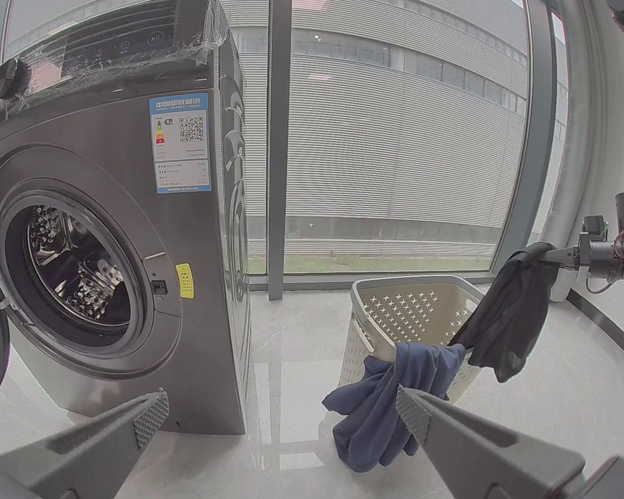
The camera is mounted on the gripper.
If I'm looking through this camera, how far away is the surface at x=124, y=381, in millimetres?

357

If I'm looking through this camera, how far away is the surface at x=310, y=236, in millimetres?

1170

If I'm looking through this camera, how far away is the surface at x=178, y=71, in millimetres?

202

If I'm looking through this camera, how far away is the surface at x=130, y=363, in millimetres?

351

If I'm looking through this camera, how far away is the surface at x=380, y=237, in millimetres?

1244

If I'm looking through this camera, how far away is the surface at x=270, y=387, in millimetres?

659

